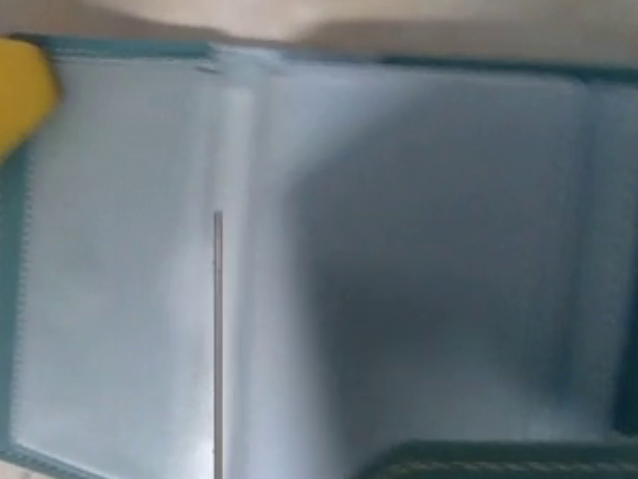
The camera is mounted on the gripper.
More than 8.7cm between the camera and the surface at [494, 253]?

yes

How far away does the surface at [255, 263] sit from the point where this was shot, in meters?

0.154m

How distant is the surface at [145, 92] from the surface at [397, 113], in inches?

2.7in

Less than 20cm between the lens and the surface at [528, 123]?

yes

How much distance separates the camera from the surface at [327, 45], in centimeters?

15.4cm

